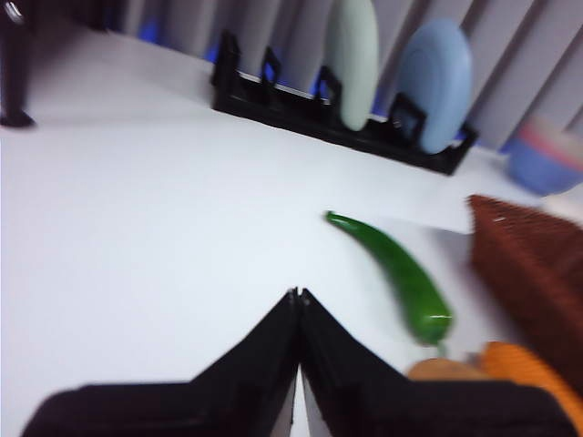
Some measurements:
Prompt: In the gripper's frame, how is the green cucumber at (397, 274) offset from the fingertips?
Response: 8.4cm right / 9.4cm down / 19.5cm forward

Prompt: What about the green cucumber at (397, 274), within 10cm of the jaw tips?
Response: no

